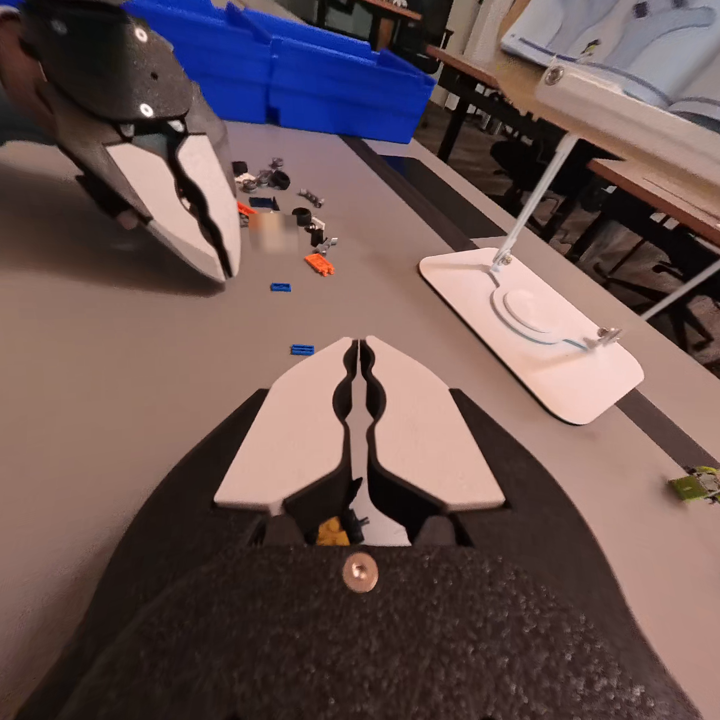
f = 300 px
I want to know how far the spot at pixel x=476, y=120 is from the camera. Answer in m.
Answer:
~4.478 meters
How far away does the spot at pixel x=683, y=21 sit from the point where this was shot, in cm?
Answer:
~18.1 centimeters
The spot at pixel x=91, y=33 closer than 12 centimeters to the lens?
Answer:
nope
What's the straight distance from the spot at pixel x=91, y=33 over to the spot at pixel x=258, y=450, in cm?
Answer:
~24.9 centimeters
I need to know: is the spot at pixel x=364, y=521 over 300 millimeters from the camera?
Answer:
nope
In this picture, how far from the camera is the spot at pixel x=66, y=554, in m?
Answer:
~0.129 meters
